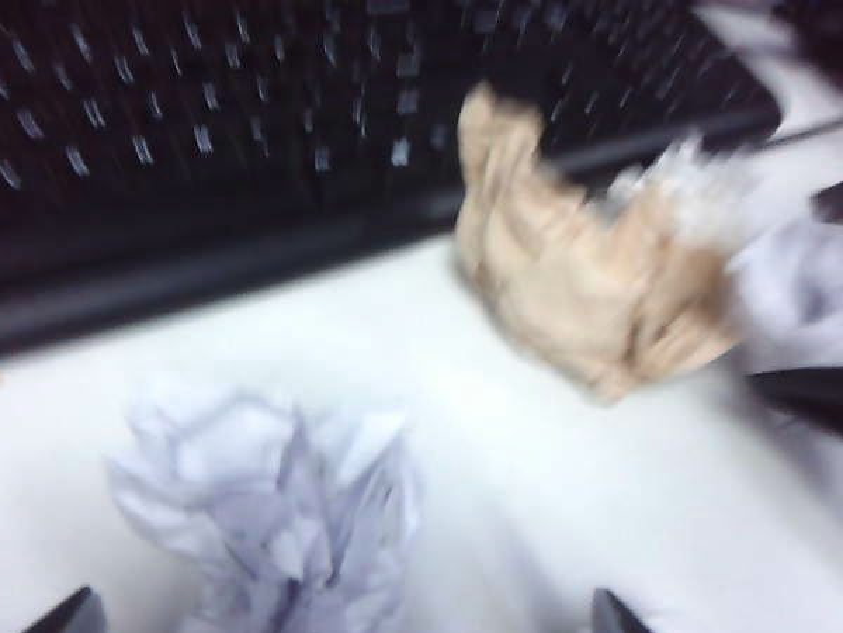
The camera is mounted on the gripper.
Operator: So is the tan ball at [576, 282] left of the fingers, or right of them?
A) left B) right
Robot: B) right
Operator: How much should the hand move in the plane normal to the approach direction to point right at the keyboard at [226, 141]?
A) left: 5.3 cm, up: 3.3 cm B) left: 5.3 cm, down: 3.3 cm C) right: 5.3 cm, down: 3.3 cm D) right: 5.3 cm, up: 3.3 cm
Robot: A) left: 5.3 cm, up: 3.3 cm
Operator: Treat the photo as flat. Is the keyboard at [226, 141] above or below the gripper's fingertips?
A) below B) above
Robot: B) above
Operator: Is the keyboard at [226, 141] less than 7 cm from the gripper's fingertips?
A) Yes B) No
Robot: B) No
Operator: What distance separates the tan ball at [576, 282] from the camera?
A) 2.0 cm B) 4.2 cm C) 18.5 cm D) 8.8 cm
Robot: C) 18.5 cm
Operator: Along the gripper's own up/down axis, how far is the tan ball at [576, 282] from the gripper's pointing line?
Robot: Up: 0.4 cm
